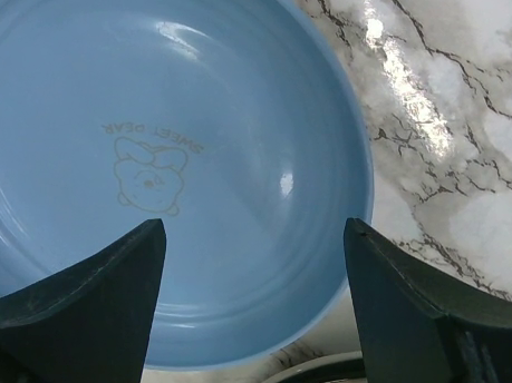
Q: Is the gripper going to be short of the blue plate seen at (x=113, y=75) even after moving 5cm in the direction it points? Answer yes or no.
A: yes
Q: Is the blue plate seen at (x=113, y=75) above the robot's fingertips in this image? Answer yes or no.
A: yes
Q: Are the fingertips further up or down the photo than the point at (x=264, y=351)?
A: up
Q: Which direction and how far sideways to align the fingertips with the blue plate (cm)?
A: left by 5.9
